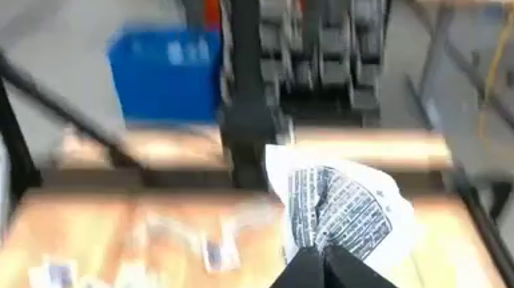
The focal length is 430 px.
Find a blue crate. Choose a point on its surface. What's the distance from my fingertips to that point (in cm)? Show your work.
Where the fingertips would meet: at (318, 263), depth ≈ 10.9 cm
Blue crate: at (163, 59), depth ≈ 222.5 cm
Forward = object depth - fingertip depth = 222.5 - 10.9 = 211.6 cm
Right of the fingertips ≈ -59.4 cm
Down from the fingertips ≈ -69.7 cm
Distance = √(forward² + right² + down²) = √(211.6² + (-59.4)² + (-69.7)²) = 230.6 cm
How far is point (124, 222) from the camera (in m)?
0.671
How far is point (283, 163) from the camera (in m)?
0.120
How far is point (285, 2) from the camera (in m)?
2.168
